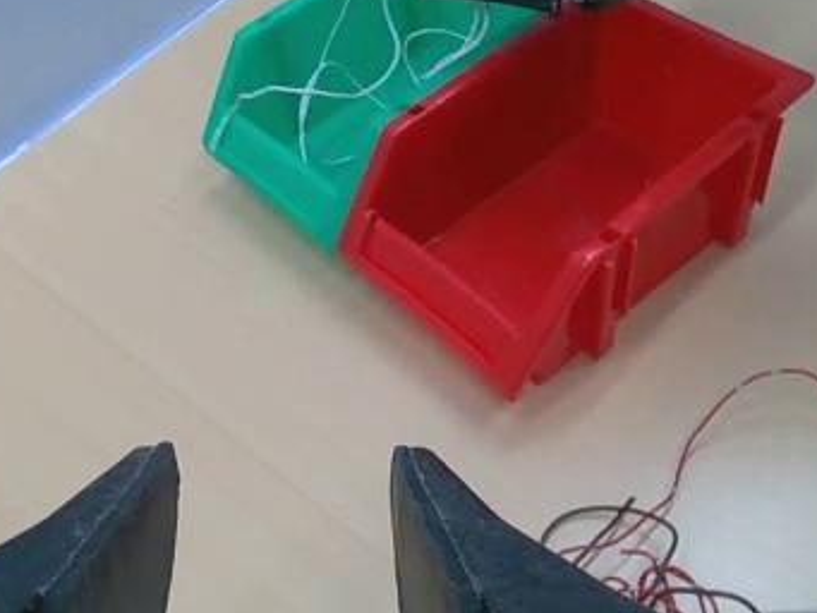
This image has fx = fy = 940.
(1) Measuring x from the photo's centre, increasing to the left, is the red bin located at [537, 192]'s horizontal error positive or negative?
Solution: negative
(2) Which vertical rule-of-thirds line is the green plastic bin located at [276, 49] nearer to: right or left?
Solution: left
